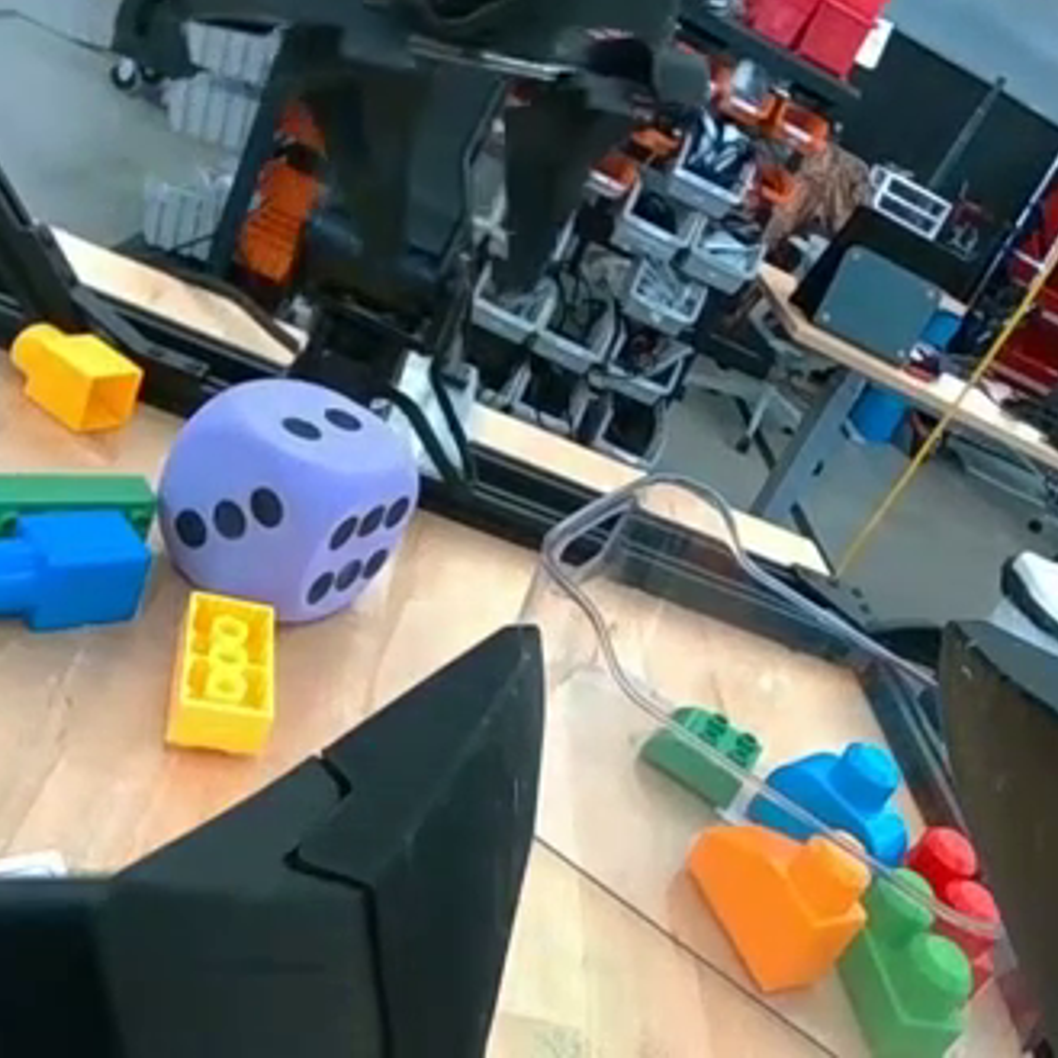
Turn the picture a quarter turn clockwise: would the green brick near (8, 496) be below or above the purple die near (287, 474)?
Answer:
Above
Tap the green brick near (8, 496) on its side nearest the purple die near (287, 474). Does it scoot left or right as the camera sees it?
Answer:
Left
